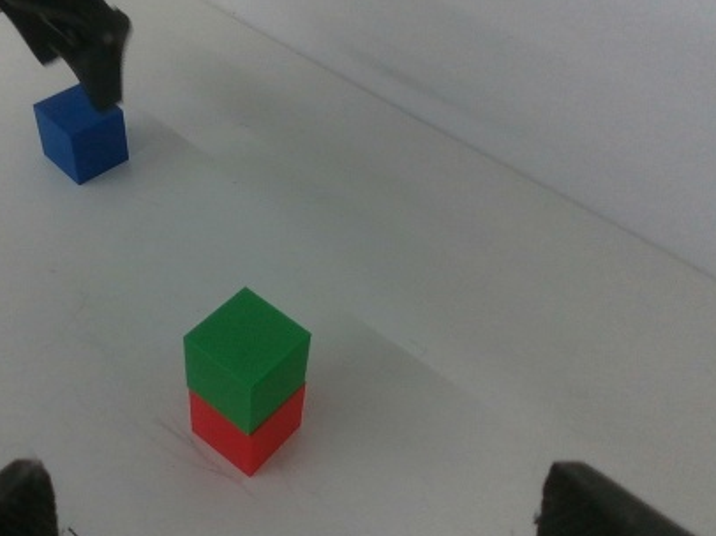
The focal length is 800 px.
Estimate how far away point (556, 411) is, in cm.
53.7
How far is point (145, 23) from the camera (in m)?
0.780
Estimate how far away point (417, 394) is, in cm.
53.8
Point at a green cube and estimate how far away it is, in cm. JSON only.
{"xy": [246, 346], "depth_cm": 43.3}
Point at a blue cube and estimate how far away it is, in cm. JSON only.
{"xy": [80, 131], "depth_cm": 61.2}
